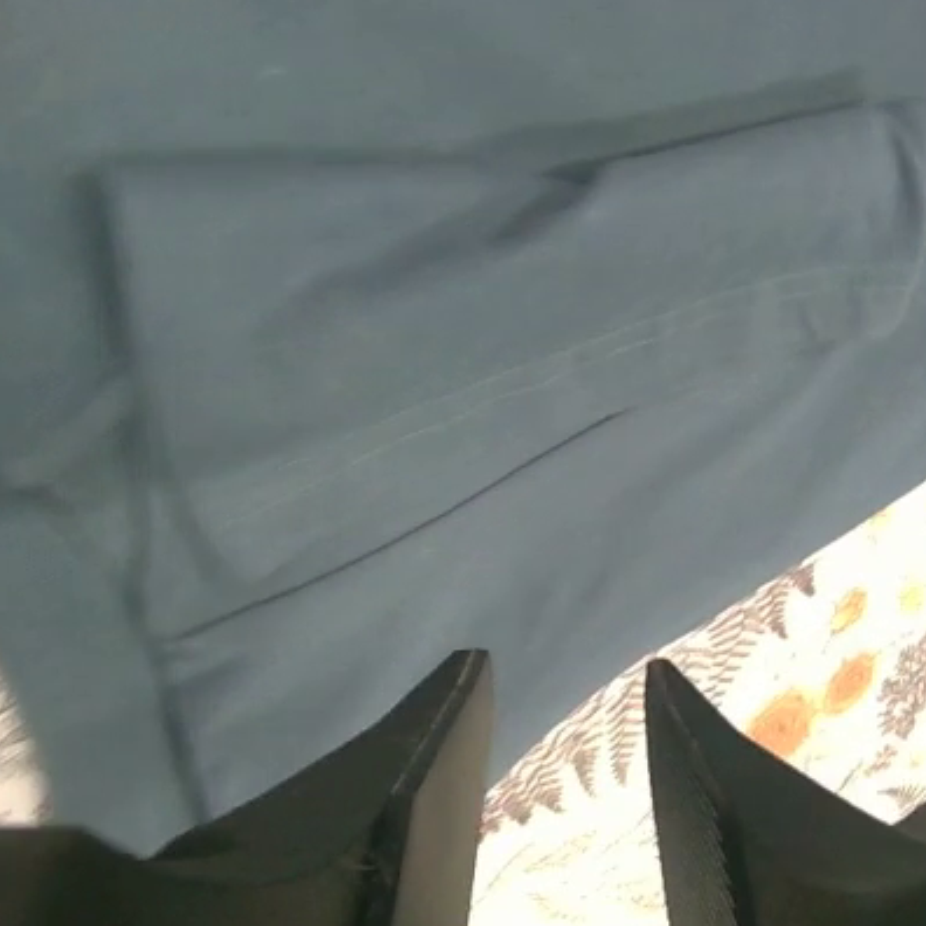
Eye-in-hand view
Q: If I wanted my jaws lined up with the floral-print cloth @ (901, 653), how far would I slide sideways? Use inches. Reply in plain English.
A: Around 5.6 inches to the right.
Q: How far ahead, along the approach direction, is the floral-print cloth @ (901, 653) from the gripper fingers? Use inches. Reply in plain English.
A: 5.5 inches more.
